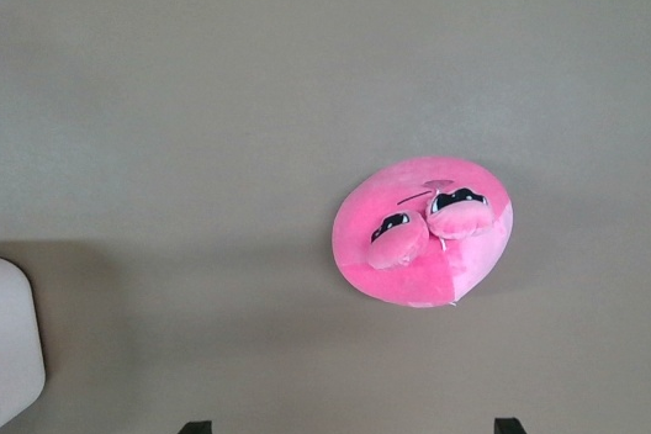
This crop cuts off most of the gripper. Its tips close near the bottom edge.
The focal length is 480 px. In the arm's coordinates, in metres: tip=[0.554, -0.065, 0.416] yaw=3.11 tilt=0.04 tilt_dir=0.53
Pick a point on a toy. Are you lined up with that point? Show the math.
Toy: at (421, 233)
Going straight down, the gripper lands at: (383, 274)
Offset right in the image ≈ 0.034 m
Offset up in the image ≈ 0.044 m
Image right, in the arm's axes = (cos(yaw), sin(yaw)) = (cos(3.11), sin(3.11)) = (-1.000, 0.032)
Image up, in the arm's axes = (-sin(yaw), cos(yaw)) = (-0.032, -1.000)
Move = offset right × image right + offset up × image up = 0.034 × (-1.000, 0.032) + 0.044 × (-0.032, -1.000) = (-0.035, -0.043) m
New position = tip + move = (0.554, -0.065) + (-0.035, -0.043) = (0.519, -0.108) m
Length of the move = √((-0.035)² + (-0.043)²) = 0.055 m
Lined up (within 0.02 m)? 0.055 ≥ 0.02, so no
